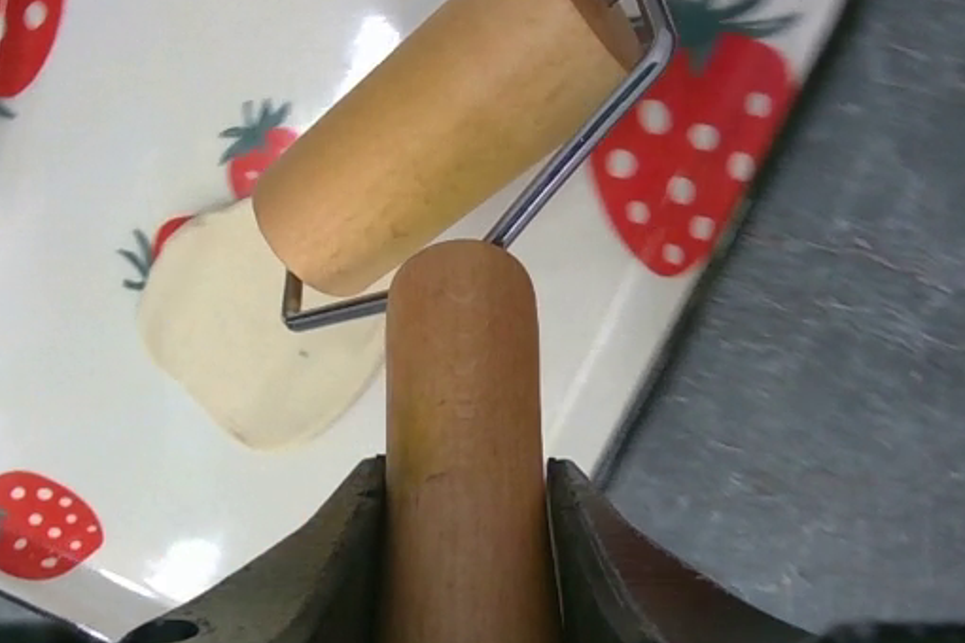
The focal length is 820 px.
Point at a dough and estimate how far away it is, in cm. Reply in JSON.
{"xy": [275, 381], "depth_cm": 29.2}
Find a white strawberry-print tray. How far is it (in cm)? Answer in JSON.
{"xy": [140, 50], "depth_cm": 26.4}
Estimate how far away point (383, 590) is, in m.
0.12
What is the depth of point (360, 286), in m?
0.21
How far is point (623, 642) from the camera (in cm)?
7.9
